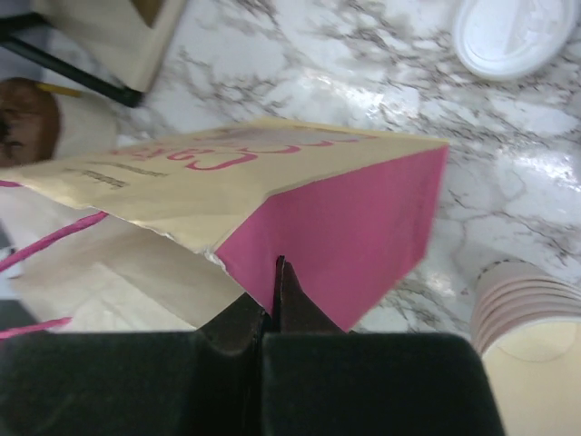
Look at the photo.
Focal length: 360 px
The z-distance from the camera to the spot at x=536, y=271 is 11.1 inches.
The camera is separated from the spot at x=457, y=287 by 15.0 inches.
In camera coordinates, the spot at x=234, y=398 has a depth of 2.2 inches.
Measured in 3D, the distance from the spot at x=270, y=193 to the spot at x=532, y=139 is 12.5 inches.
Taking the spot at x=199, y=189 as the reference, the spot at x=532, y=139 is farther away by 7.4 inches.
